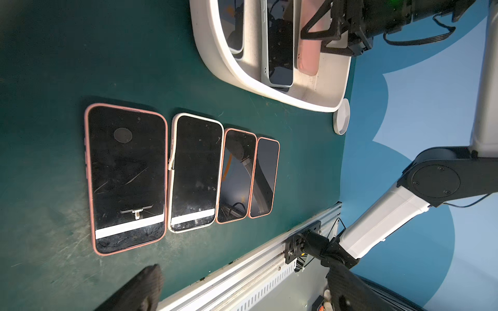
1. Before I go further, how long is the pink phone at pixel (267, 146)? Report lengths in cm.
Maybe 15.2 cm.
2. between the pink-cased phone at pixel (92, 106) and the pink phone at pixel (267, 146) which is further from camera
The pink phone is further away.
